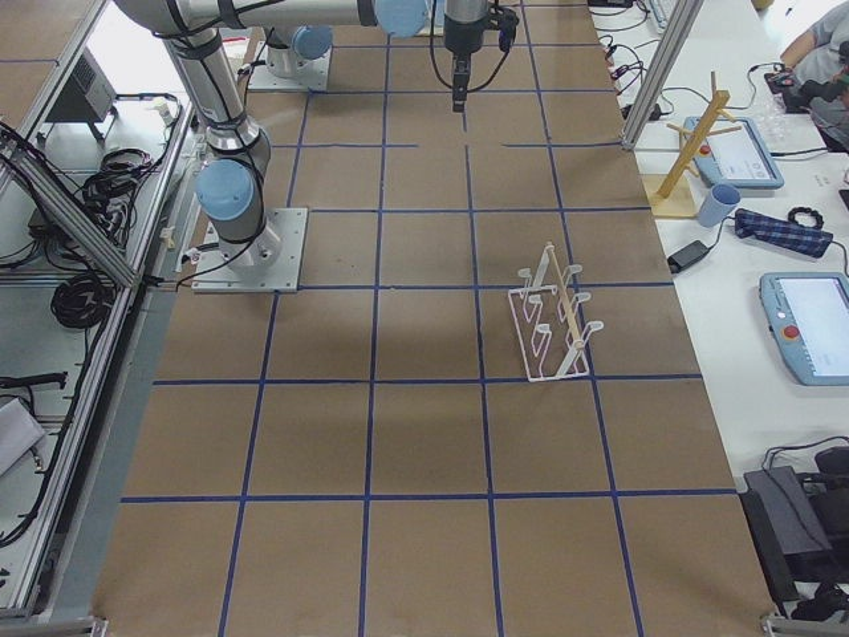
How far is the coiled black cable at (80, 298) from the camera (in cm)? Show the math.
Edge pixels: (67, 325), (93, 272)
Physical size ≈ 22.5 cm
Size in the image = √((93 - 67)² + (325 - 272)²) = 59 px
Focal length ≈ 490 px
Distance from the camera = focal length × physical size / size in the image = 490 × 22.5 / 59 = 186.9 cm
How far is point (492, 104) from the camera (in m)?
1.506
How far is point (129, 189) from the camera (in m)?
2.197
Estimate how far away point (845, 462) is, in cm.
94.2
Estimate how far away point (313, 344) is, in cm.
111.0
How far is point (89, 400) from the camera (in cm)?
173.9
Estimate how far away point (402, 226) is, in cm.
127.2
